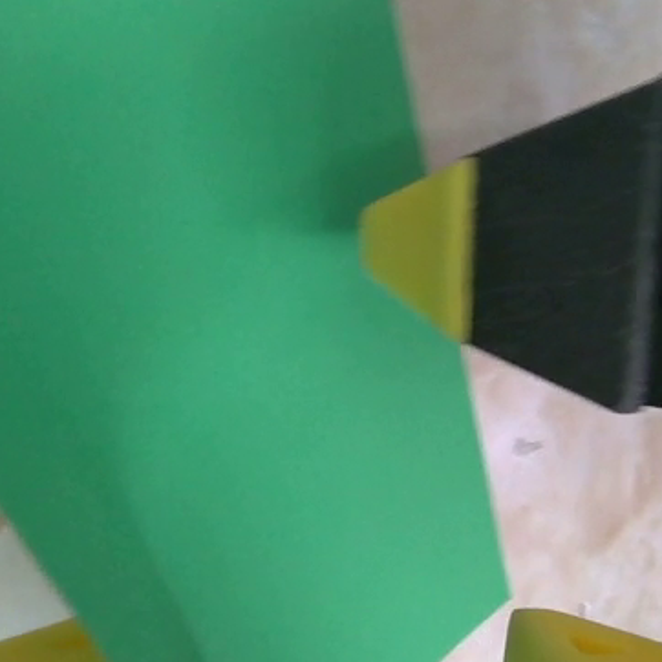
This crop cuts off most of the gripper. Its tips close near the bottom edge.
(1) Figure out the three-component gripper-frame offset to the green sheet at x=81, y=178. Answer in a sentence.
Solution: To bring the fingertips to the green sheet, the gripper must move 5.1 cm to the left, 4.5 cm up and 7.6 cm forward.
